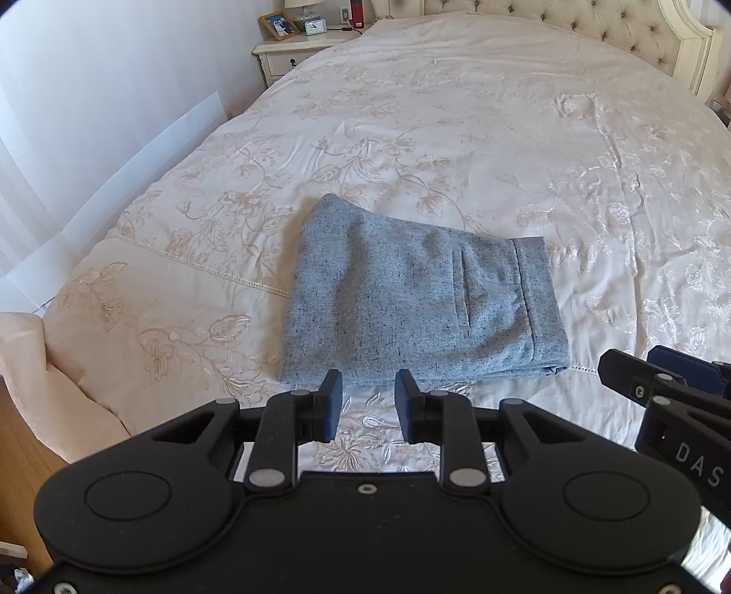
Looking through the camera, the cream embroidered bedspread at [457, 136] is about 59.6cm away.
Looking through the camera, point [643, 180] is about 52.0cm away.
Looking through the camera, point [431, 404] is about 10.3cm away.
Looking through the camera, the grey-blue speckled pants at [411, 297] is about 35.9cm away.
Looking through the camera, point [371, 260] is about 38.6cm away.
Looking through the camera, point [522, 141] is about 58.9cm away.
